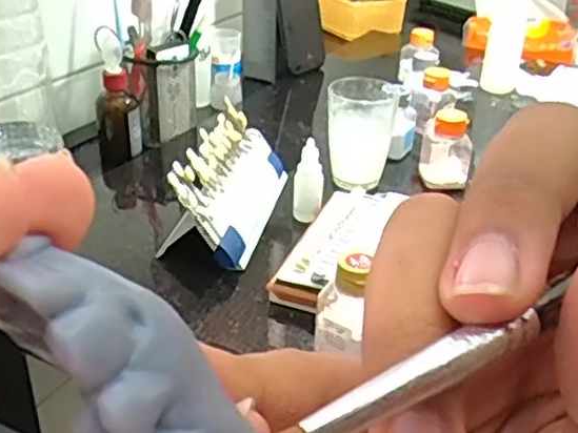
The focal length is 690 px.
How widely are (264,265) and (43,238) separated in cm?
46.3

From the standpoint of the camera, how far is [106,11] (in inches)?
28.90

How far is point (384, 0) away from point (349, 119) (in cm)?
61.6

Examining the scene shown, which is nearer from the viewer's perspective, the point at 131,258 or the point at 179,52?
the point at 131,258

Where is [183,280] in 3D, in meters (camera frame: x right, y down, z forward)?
(-0.082, 0.050, 0.539)

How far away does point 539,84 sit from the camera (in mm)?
914

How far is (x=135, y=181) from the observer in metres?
0.743

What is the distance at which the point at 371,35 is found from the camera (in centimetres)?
117.2

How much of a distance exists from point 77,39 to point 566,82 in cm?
63.5

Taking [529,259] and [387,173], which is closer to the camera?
[529,259]

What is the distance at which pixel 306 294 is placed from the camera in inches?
19.15

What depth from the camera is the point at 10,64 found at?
55.8 centimetres

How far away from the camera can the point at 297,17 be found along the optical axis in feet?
3.148

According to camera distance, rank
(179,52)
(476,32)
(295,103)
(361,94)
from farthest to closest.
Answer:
(476,32), (295,103), (179,52), (361,94)

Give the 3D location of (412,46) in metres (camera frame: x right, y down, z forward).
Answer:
(0.162, -0.224, 0.898)

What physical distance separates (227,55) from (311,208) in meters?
0.361

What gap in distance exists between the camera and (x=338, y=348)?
0.434 metres

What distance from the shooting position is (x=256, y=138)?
64.2cm

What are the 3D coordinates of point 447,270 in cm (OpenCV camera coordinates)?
(2.3, 0.8, 9.7)

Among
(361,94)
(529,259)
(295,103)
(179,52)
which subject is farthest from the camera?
(295,103)

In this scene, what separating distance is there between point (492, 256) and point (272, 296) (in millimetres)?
405

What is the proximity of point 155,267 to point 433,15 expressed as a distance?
102.6 cm

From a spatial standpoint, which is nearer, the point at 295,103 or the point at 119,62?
the point at 119,62
